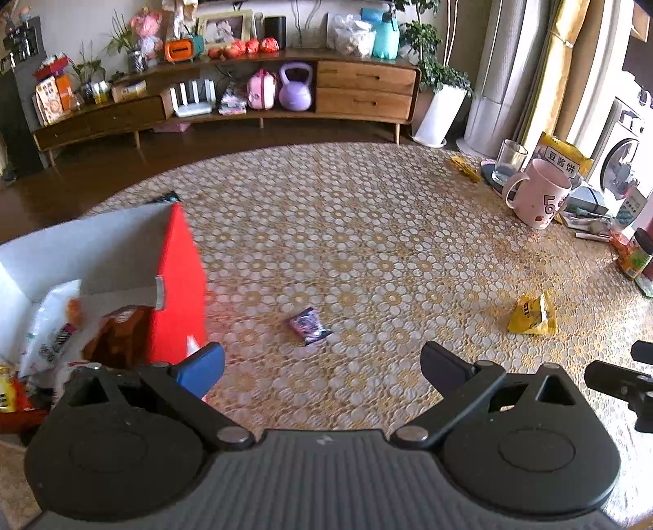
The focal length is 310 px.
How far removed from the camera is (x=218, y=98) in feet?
4.87

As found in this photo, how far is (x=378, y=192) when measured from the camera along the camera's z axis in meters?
0.45

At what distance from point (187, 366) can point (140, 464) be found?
63 millimetres

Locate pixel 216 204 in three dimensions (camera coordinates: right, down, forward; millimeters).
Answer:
(-152, -97, 411)

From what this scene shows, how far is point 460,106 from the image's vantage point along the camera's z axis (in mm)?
1441

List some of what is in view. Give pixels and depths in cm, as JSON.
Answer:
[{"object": "purple packet", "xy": [309, 326], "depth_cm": 28.3}, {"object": "yellow wrapper", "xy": [531, 316], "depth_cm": 28.0}, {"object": "pink mug", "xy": [534, 199], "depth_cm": 39.1}, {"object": "red box", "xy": [175, 285], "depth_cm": 21.2}, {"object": "counter", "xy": [367, 228], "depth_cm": 38.9}]

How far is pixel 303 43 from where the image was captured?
1.41m

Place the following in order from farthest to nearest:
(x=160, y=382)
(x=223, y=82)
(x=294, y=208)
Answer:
(x=223, y=82) > (x=294, y=208) > (x=160, y=382)

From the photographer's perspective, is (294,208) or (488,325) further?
(294,208)

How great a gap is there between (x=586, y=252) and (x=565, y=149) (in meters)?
0.19

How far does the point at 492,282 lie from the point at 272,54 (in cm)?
156.0

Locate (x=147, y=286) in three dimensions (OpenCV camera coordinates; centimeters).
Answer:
(-19.9, 1.7, 30.6)

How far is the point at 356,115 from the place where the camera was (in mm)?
1462

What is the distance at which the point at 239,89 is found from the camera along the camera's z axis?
4.658ft

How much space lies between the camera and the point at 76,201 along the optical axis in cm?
123.4

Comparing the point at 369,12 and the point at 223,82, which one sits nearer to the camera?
the point at 369,12

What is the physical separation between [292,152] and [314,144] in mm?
50

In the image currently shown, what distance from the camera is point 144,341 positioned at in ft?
0.70
